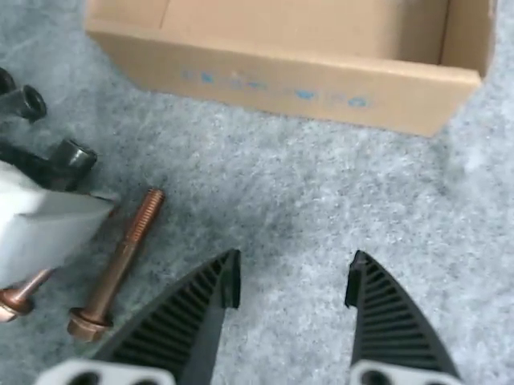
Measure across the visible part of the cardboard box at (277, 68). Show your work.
Physical size ≈ 15.4 cm
Edges: (118, 68), (487, 68)
Size in the image = 487 − 118 = 369 px
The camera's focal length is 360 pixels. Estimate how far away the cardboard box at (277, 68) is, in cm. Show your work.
Depth = focal length × physical size ÷ size in the image = 360 × 15.4 ÷ 369 = 15.0 cm
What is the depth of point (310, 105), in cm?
16.5
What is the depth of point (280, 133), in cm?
18.0
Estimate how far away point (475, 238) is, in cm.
16.1
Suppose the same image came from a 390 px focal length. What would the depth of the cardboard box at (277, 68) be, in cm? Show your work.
Depth = focal length × physical size ÷ size in the image = 390 × 15.4 ÷ 369 = 16.3 cm
